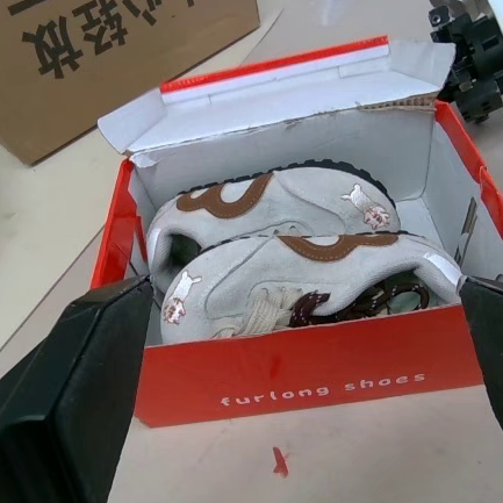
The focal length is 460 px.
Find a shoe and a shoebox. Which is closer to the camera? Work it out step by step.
Shoe: pixel (249, 286), depth ~ 23.5 cm
Shoebox: pixel (357, 105), depth ~ 27.4 cm
Compare the depths: 23.5 < 27.4
Closer to the camera: shoe
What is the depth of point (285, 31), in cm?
54.9
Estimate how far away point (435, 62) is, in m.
0.269
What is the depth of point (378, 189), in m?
0.264
